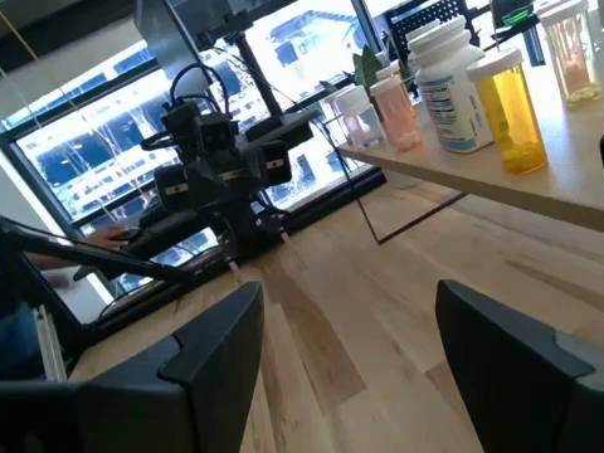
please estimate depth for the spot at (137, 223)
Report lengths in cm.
About 117.2 cm
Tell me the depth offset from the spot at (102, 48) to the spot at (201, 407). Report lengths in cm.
About -274.2 cm
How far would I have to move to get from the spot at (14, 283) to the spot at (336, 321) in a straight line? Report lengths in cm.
About 56.8 cm
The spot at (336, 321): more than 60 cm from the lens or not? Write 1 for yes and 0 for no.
0
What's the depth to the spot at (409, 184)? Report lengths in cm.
About 67.5 cm
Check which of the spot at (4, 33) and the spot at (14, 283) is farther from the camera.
The spot at (4, 33)
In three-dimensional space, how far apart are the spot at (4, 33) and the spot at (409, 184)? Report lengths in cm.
About 309.9 cm
